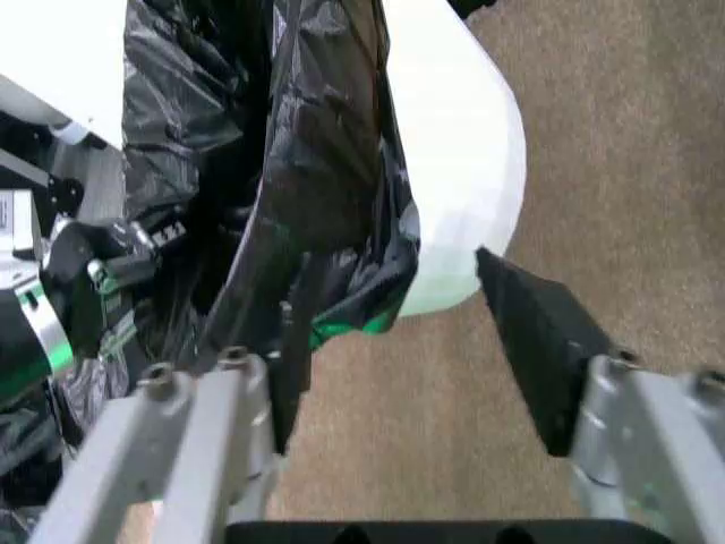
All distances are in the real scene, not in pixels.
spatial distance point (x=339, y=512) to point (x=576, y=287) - 15.0 inches
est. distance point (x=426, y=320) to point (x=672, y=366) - 10.4 inches
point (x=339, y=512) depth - 20.2 inches
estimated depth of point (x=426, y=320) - 19.9 inches
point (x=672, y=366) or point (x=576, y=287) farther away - Point (x=576, y=287)
